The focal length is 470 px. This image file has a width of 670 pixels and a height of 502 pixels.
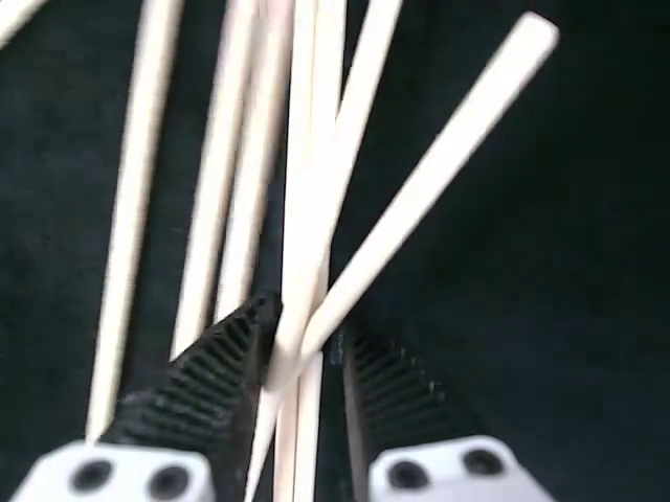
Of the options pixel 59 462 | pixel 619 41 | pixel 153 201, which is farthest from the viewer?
pixel 153 201

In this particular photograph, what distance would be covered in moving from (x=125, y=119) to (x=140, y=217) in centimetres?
2.7

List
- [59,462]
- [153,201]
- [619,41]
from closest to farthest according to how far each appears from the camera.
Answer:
[59,462], [619,41], [153,201]

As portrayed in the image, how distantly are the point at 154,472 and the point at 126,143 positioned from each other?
89 mm

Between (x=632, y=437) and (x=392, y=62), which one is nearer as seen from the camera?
(x=392, y=62)

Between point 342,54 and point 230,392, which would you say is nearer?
point 230,392

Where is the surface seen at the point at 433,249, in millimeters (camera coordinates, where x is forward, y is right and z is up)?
(133, 29, -2)

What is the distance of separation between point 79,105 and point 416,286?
10.5 centimetres

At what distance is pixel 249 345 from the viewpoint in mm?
108

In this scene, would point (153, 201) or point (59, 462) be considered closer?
point (59, 462)

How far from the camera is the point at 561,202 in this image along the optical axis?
4.99 inches

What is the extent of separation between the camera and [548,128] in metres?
0.121

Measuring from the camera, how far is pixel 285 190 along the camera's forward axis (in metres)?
0.130

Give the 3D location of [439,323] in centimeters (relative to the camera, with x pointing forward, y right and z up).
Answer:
(14.0, 3.2, -2.4)

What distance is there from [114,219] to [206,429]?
7.7 centimetres

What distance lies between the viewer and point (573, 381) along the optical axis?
14.3 cm

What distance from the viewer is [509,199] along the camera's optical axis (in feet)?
0.419

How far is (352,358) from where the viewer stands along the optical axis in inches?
4.13

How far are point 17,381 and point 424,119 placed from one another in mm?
152

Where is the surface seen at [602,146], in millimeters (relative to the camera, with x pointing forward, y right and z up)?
(122, 70, 25)

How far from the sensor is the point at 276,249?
0.137 meters

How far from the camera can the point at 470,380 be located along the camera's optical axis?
146 millimetres

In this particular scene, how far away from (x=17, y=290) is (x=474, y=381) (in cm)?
14.2
